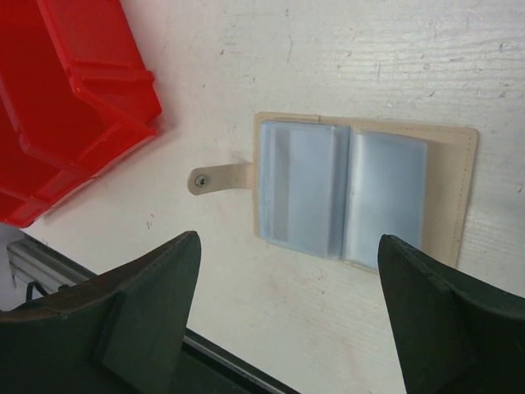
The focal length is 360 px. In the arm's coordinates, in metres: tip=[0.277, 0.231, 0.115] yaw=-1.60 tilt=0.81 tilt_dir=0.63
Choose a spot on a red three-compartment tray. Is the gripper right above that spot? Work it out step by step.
Red three-compartment tray: at (55, 104)
Spot straight below the gripper: (374, 190)
Offset right in the picture: about -0.331 m
Offset up in the picture: about 0.054 m
Picture right, in the arm's axes = (cos(yaw), sin(yaw)) = (cos(-1.60), sin(-1.60)) = (-0.029, -1.000)
Picture up, in the arm's axes = (-sin(yaw), cos(yaw)) = (1.000, -0.029)
Move = offset right * picture right + offset up * picture up = -0.331 * (-0.029, -1.000) + 0.054 * (1.000, -0.029) = (0.064, 0.329) m
Target = tip + move = (0.277, 0.231) + (0.064, 0.329) = (0.341, 0.560) m
Distance to move = sqrt(0.064^2 + 0.329^2) = 0.335 m
Lined up (within 0.02 m)? 0.335 >= 0.02, so no
